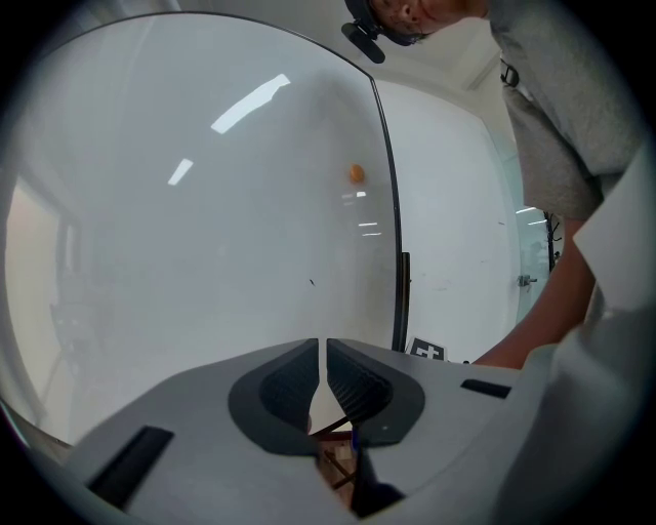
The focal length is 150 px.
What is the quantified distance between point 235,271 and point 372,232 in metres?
0.214

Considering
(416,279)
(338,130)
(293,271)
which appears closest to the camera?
(293,271)

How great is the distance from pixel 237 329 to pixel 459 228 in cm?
106.8

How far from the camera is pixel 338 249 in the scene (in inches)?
8.51

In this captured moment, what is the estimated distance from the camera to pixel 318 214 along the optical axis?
0.198m

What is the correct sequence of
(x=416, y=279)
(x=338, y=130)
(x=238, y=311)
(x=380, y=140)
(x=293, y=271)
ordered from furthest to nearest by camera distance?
(x=416, y=279)
(x=380, y=140)
(x=338, y=130)
(x=293, y=271)
(x=238, y=311)

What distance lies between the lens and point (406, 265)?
0.978ft

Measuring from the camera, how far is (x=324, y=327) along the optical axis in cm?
20.2

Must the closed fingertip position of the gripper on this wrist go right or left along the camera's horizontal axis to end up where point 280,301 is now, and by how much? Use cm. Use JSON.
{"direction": "left", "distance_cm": 6.3}

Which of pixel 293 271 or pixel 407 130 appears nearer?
pixel 293 271

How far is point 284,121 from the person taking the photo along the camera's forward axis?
0.167 m

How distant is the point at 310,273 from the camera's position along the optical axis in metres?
0.191

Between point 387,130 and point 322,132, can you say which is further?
point 387,130

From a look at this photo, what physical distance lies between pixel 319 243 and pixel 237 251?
9.9cm

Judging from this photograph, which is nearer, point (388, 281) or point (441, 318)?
point (388, 281)

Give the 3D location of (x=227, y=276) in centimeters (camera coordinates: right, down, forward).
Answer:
(-10.1, 1.4, 13.8)

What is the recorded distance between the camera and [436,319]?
0.713m

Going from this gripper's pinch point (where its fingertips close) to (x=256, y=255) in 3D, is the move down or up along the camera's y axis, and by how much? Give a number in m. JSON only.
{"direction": "up", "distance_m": 0.060}

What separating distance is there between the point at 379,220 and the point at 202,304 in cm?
28.7

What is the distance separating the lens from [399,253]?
0.980ft

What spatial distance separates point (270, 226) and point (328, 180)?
11.0 cm

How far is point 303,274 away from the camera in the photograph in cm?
18.6

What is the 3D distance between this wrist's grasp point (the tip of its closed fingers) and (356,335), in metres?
0.147

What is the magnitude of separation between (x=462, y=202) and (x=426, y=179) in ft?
0.923

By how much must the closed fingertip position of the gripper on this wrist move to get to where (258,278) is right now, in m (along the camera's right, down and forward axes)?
(-0.082, -0.036, 0.047)

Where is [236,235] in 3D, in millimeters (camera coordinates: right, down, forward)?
(-94, -27, 144)

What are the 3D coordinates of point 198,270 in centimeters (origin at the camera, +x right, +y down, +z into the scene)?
(-12.5, 0.8, 12.3)
